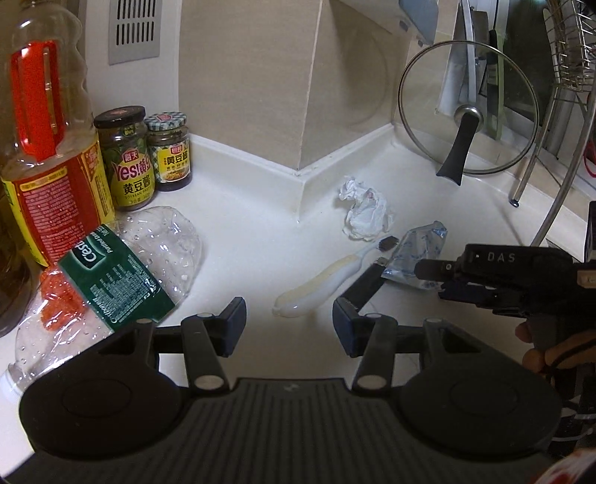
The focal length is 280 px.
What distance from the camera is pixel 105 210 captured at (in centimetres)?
23.2

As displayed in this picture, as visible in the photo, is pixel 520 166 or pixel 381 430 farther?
pixel 520 166

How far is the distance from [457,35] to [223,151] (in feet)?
2.03

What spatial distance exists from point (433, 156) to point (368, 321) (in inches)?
25.03

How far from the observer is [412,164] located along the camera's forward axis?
573mm

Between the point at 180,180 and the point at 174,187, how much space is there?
0.01m

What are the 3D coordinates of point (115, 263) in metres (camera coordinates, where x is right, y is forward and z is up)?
(-0.137, 0.186, -0.021)

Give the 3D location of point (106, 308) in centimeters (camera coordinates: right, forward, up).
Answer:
(-13.5, 16.6, -5.3)

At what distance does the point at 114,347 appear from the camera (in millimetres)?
73

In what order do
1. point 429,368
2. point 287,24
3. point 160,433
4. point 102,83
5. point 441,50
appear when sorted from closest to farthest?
point 160,433 → point 429,368 → point 287,24 → point 102,83 → point 441,50

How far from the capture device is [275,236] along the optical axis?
315mm

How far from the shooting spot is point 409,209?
40.8 cm

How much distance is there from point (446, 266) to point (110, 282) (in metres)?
0.27

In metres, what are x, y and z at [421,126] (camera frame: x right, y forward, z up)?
(0.328, 0.609, 0.277)

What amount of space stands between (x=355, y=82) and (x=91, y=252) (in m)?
0.38

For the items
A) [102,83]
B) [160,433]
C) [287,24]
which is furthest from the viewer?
[102,83]

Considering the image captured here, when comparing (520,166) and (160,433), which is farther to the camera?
(520,166)

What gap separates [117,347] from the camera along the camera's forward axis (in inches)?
2.91

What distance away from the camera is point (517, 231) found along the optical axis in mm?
421

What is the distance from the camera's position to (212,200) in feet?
1.17

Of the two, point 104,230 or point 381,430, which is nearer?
point 381,430

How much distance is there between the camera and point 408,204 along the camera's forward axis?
419 millimetres

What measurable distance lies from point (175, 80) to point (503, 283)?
466mm
